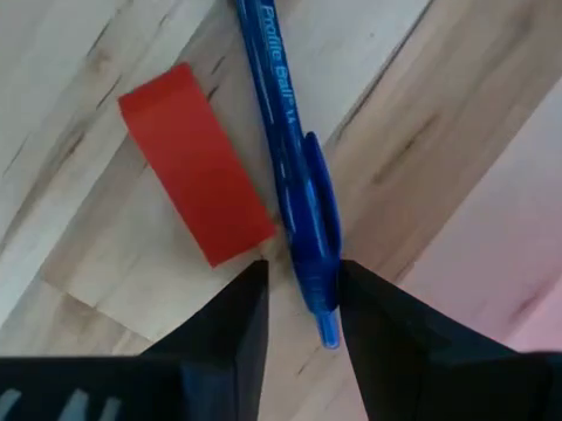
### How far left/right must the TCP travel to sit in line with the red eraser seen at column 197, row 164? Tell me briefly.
About 3.0 cm left.

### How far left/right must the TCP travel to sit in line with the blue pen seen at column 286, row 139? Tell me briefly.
About 0.7 cm left.

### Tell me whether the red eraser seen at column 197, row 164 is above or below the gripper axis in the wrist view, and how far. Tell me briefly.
Looks like 3.3 cm up.

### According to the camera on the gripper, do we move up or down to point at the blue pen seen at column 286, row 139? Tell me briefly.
The gripper should go up.

